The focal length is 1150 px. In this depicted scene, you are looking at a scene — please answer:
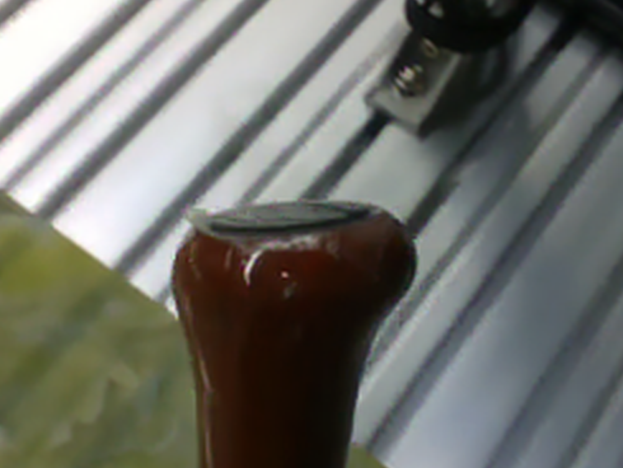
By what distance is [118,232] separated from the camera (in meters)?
0.45

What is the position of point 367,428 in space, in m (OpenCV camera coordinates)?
(0.021, 0.072, 0.425)

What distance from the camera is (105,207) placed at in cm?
45.6

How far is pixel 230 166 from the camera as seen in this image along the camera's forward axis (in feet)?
1.55

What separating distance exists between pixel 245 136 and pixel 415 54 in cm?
8.1

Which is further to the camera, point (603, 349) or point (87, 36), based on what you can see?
point (87, 36)

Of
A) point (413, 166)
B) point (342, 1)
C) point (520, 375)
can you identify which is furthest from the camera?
point (342, 1)

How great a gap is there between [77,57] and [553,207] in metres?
0.21

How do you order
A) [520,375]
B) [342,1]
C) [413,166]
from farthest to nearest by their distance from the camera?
1. [342,1]
2. [413,166]
3. [520,375]

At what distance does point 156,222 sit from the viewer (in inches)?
17.94

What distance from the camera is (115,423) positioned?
1.356 feet

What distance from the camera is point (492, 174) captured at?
48.5cm

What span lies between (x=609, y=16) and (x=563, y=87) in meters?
0.04

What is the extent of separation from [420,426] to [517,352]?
5.1 cm

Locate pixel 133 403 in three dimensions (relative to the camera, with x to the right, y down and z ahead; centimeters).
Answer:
(-6.5, 6.2, 41.8)

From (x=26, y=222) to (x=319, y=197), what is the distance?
0.12m

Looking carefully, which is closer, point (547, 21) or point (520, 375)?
point (520, 375)

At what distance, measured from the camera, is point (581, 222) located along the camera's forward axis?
0.48m

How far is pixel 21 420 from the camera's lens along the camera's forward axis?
41.0 centimetres

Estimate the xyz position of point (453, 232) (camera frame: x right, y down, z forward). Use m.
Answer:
(0.058, -0.001, 0.470)

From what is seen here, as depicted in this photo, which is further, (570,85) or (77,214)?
(570,85)

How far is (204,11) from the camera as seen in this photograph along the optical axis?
0.51 metres

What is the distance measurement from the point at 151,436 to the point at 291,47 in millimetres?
187
